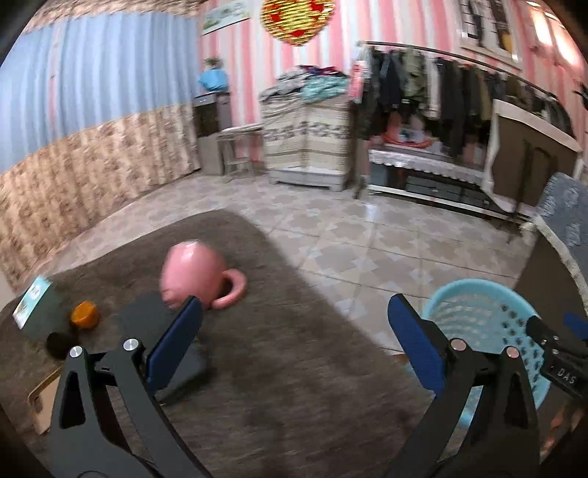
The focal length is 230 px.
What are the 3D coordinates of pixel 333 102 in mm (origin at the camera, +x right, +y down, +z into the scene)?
(307, -1021, 1532)

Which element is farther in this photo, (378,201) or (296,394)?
(378,201)

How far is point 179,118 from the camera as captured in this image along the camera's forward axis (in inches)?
87.22

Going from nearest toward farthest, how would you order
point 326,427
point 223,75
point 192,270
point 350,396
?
point 326,427 < point 350,396 < point 192,270 < point 223,75

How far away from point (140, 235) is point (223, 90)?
1910 millimetres

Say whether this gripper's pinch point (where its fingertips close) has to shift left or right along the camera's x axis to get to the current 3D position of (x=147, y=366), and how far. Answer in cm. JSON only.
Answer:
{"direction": "left", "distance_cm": 5.2}

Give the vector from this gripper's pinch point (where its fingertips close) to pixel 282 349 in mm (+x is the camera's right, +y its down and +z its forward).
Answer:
(-11, 83, 79)

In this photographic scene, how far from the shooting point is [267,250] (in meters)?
0.371

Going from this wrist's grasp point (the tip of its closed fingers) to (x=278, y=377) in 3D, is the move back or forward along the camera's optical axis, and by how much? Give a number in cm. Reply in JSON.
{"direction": "forward", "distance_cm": 5.2}

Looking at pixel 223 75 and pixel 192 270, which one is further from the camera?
pixel 223 75

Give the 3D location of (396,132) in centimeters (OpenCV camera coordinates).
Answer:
(95.5, -93.7, 180.7)

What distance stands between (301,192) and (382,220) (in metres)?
0.747

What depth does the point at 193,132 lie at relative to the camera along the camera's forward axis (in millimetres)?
2455

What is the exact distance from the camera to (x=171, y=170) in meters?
2.391

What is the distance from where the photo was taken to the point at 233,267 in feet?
1.026

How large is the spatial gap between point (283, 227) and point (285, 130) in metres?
0.920

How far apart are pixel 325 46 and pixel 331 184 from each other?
56.26 inches

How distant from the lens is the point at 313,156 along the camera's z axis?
182.7 cm

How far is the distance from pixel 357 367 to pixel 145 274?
1.059 feet

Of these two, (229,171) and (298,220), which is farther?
(229,171)

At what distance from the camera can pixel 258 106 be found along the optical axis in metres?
2.258

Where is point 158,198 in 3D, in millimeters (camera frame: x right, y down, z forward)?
(-1396, -364, 2038)

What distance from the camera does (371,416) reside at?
0.454 ft

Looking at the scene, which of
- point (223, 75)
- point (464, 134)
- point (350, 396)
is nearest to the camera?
point (350, 396)

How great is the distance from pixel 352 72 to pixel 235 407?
6.144 feet

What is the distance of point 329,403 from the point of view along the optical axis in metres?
0.156

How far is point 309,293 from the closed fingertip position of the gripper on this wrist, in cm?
15.9
